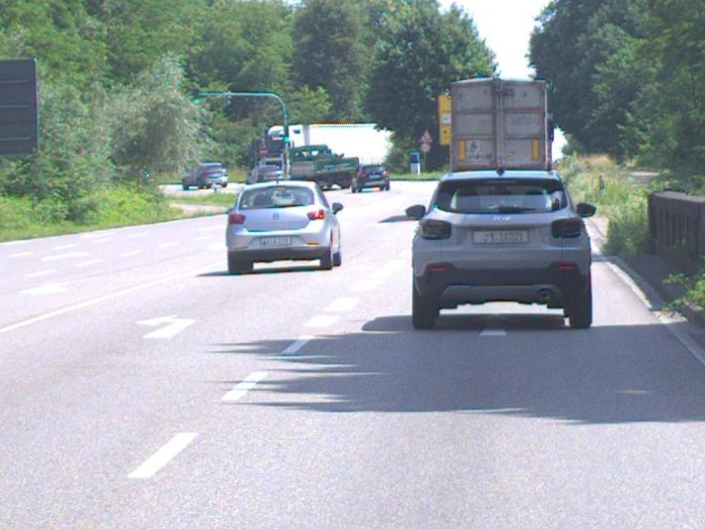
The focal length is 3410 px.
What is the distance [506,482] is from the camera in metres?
17.1

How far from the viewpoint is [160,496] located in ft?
53.9

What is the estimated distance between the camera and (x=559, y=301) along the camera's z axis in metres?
32.2

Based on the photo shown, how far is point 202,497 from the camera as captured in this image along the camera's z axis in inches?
643

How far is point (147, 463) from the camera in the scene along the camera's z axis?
18260 mm

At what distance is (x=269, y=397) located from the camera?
23.5 metres

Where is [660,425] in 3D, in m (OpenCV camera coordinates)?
(1.89, 0.98, 20.84)

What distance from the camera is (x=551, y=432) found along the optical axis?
20460 mm

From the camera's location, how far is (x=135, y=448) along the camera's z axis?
18988 mm

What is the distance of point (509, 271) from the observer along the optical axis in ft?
105
